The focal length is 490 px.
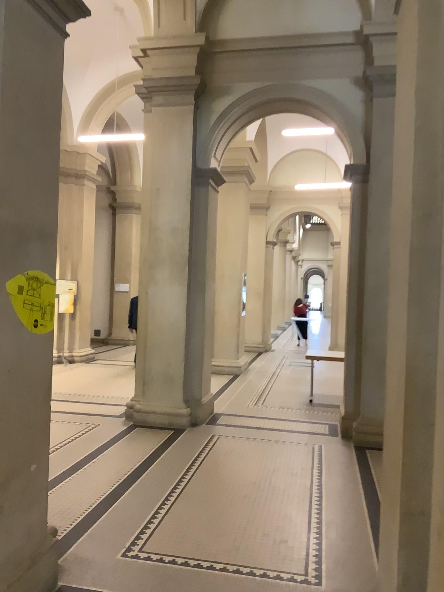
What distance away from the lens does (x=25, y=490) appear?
2.46 m

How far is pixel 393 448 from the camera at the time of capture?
1.91 m

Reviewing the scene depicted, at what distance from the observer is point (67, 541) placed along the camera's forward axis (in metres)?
3.20

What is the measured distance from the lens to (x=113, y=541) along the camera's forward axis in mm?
3217

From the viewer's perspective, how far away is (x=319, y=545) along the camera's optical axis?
3.27 m

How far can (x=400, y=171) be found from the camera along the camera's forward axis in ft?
6.16

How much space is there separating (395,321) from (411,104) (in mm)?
818

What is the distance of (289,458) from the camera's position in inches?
194

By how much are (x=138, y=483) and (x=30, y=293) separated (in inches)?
95.3

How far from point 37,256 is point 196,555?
208cm

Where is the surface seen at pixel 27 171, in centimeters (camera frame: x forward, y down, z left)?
(238, -57, 93)

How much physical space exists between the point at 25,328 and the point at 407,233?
5.83 ft

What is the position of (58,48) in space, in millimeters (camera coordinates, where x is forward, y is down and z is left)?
(2586, -1263, 855)

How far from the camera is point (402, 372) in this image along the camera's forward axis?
185cm

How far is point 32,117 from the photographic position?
241 centimetres

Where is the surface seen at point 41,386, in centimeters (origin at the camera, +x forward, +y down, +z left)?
(255, 50, 93)

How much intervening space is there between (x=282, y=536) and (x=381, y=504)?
4.82 ft

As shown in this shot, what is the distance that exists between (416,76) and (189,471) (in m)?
3.72
